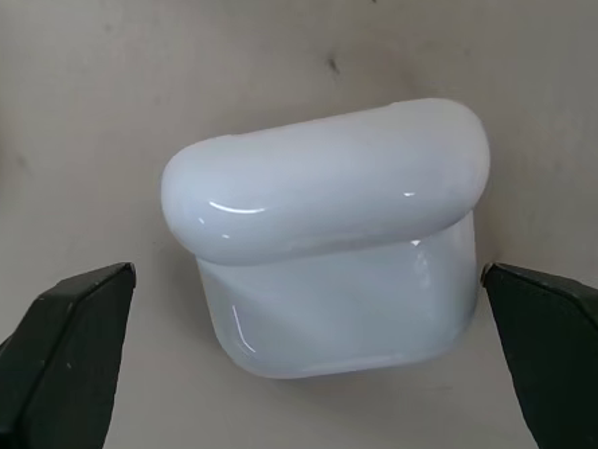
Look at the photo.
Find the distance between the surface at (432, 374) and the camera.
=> 10.5 centimetres
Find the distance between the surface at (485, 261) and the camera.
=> 10.3 centimetres
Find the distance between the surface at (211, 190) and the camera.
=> 7.6 centimetres
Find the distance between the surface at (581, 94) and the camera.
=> 9.4 centimetres
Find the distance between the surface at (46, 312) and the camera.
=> 7.2 centimetres
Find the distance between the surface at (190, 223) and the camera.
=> 7.8 centimetres
